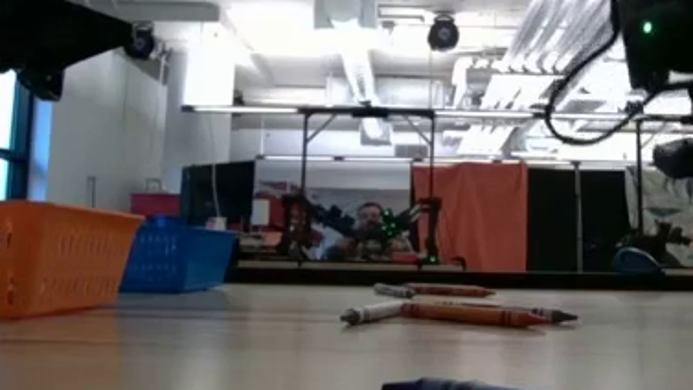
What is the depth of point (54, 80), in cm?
49.1
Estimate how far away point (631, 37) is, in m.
0.473
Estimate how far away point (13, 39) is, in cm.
38.5
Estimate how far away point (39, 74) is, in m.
0.427
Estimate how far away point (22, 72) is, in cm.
45.8
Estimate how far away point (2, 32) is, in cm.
37.5
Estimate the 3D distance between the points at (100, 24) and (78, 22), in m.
0.013
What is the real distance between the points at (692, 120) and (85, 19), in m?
0.493
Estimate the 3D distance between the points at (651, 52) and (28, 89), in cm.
48.1
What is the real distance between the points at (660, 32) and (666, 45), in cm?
1.1
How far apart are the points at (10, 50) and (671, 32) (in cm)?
46.6
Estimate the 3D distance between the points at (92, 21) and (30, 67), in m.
0.055
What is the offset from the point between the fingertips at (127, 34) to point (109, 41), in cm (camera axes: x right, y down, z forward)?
-1.0, 0.7, -0.7
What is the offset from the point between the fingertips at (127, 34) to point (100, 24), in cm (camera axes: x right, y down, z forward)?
-1.4, -0.3, -1.1
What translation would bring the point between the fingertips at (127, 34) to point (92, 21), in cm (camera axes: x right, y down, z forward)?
-1.8, -0.5, -1.3
